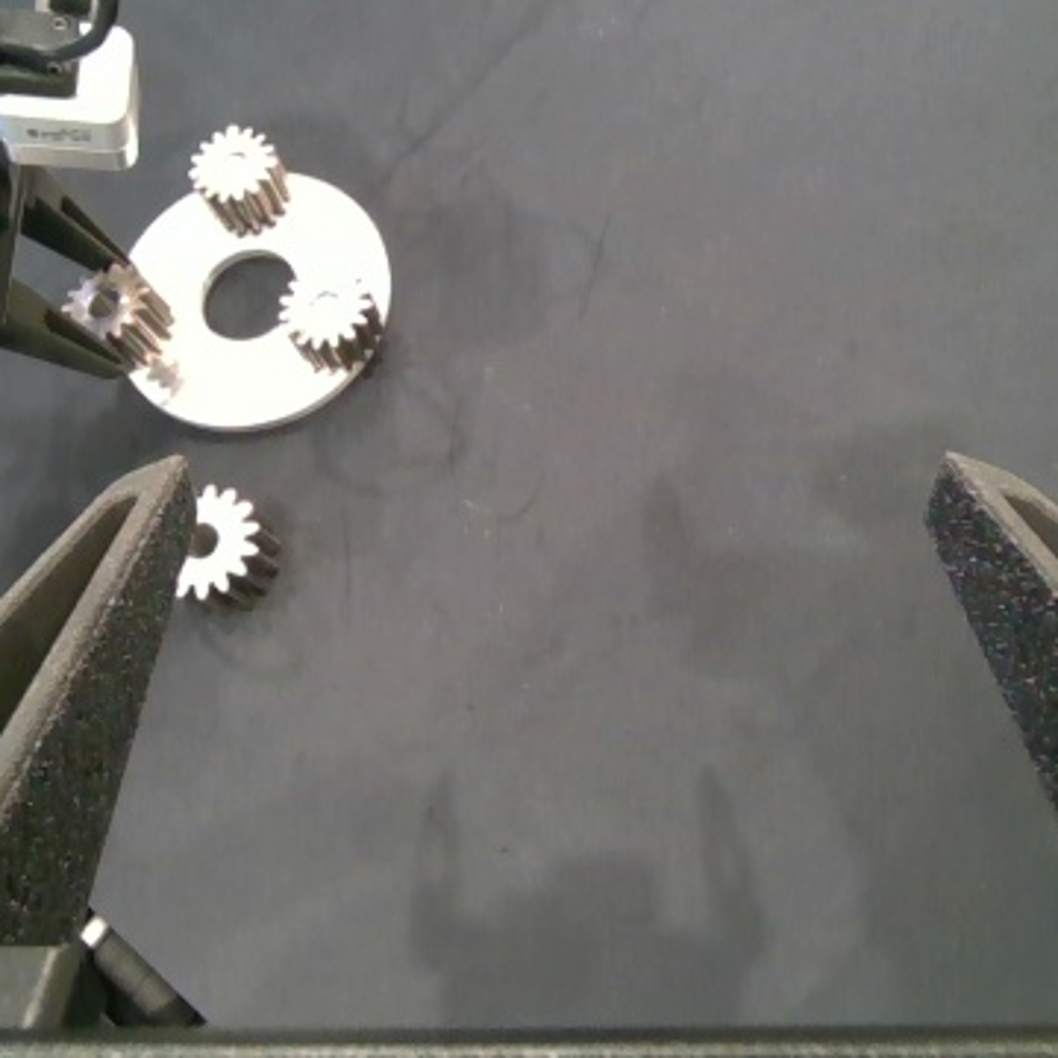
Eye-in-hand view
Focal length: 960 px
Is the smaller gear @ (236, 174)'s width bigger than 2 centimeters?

Yes.

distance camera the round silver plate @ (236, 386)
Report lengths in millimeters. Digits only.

449

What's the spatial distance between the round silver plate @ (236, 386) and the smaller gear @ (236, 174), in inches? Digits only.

4.3

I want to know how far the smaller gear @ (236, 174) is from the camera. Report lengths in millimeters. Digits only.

467

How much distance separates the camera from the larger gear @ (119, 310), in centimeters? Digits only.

42.1

